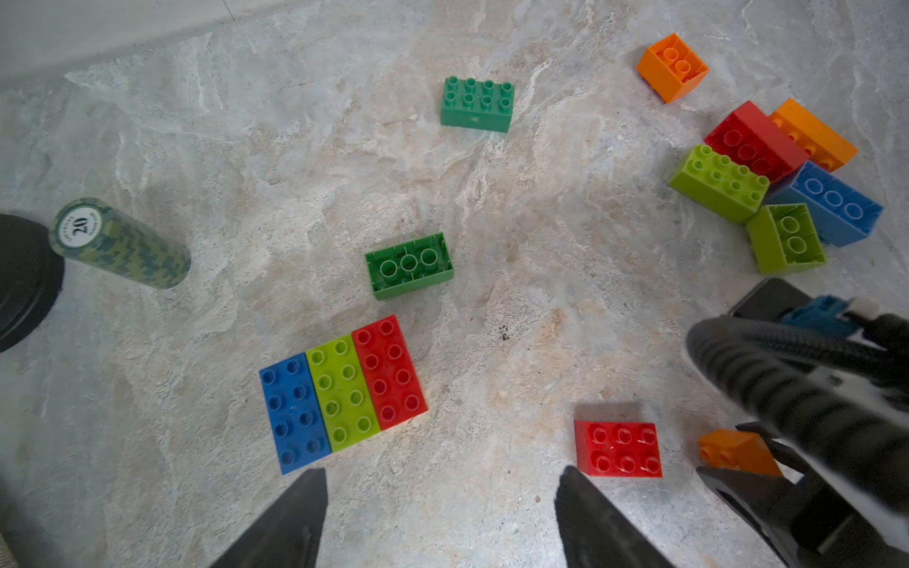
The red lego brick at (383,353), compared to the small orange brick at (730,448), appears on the left side in the image.
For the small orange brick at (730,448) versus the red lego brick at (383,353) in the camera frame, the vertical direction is down.
